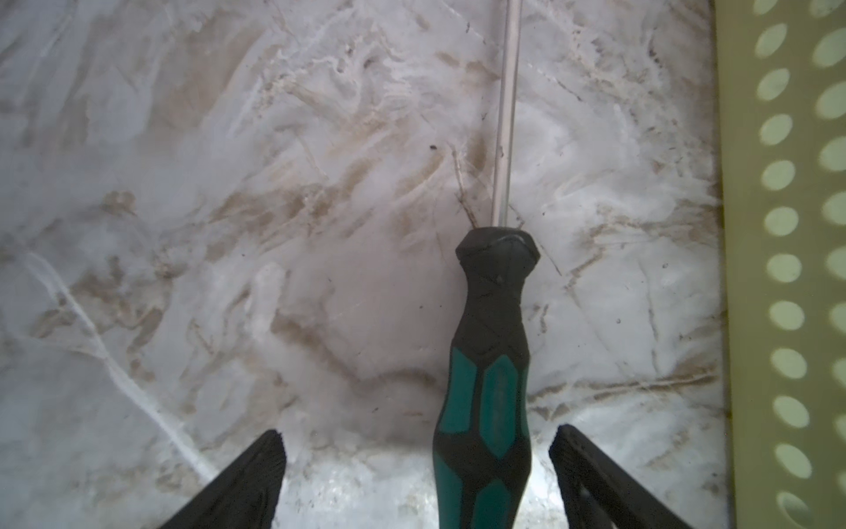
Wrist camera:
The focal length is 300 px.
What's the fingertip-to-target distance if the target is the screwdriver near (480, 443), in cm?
1.9

